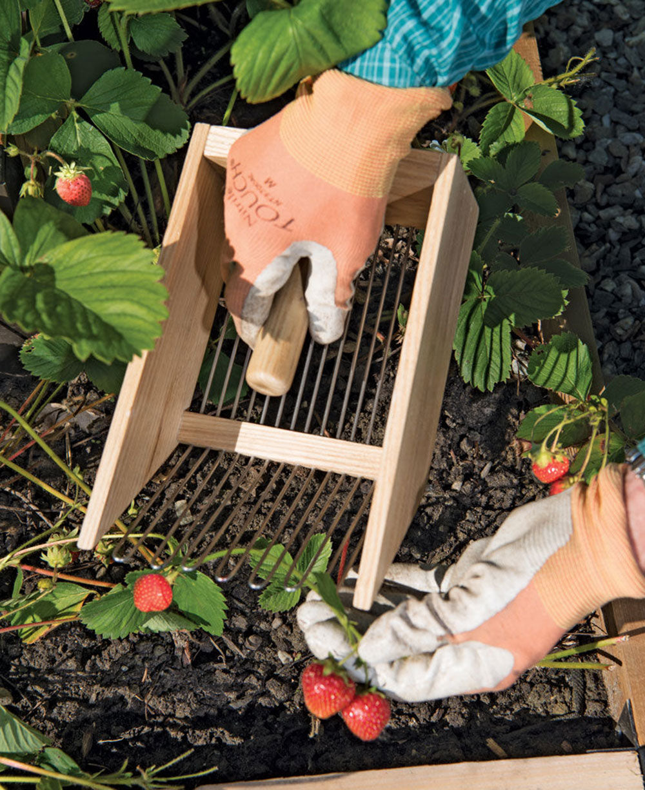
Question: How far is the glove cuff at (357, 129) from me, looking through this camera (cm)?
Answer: 55.7

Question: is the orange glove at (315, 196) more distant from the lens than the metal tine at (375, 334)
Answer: No

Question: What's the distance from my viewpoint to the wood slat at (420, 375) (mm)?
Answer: 615

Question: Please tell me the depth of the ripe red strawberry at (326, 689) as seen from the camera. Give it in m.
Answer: 0.615

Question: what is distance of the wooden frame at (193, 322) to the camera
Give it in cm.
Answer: 66.2

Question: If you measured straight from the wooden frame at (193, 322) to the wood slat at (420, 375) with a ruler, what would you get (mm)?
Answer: 143

